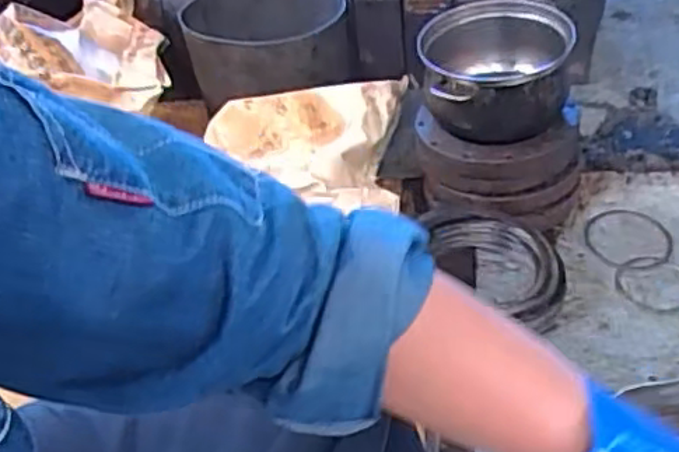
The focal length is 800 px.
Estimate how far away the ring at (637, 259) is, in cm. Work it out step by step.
Edge pixels: (582, 237), (673, 240)
Real size ≈ 13.7 cm
Size in pixels = √((673 - 582)² + (240 - 237)²) = 91 px
Depth = focal length × real size / size in pixels = 800 × 13.7 / 91 = 120.4 cm
